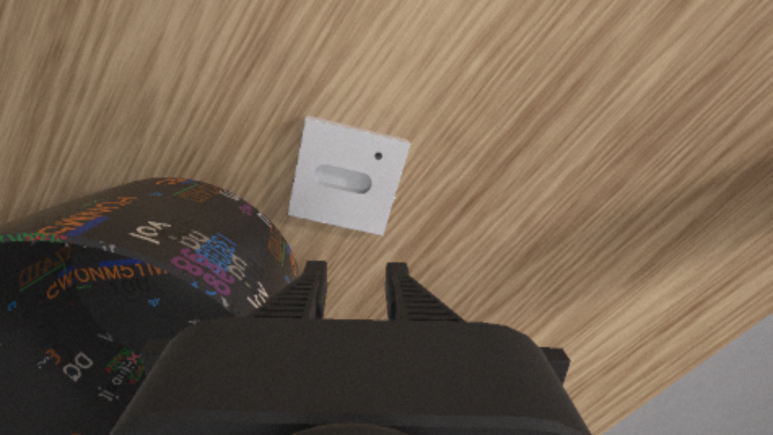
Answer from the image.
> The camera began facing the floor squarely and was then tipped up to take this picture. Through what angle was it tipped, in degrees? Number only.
24
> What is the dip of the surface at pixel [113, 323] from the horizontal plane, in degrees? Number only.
1
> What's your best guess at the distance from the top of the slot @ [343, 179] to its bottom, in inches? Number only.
0.4
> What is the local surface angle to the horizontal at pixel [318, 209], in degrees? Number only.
0
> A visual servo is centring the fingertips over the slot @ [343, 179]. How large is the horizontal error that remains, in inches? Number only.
0.6
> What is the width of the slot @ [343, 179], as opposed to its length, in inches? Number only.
0.8
